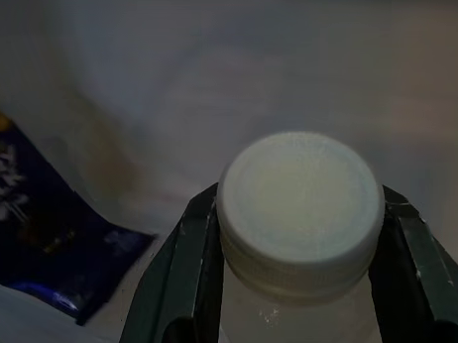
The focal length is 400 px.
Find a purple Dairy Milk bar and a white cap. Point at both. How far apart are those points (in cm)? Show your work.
Purple Dairy Milk bar: at (7, 211), depth ≈ 16.1 cm
White cap: at (298, 201), depth ≈ 8.2 cm
Offset in the image plane ≈ 11.2 cm
Depth offset = 16.1 - 8.2 = 7.9 cm
Straight-line distance = sqrt(offset in the image plane^2 + depth offset^2) = sqrt(11.2^2 + 7.9^2) = 13.7 cm
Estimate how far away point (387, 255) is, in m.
0.080
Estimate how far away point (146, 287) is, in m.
0.070
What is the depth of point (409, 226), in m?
0.080
